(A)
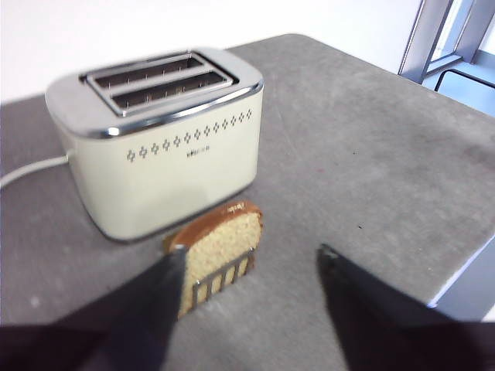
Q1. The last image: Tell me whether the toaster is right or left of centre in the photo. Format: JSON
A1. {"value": "left"}

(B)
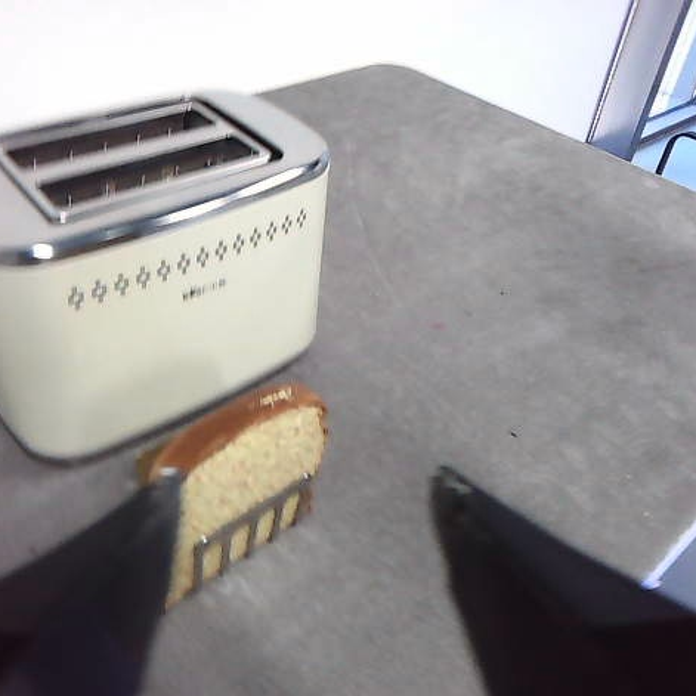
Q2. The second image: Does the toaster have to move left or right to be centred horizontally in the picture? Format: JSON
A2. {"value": "right"}

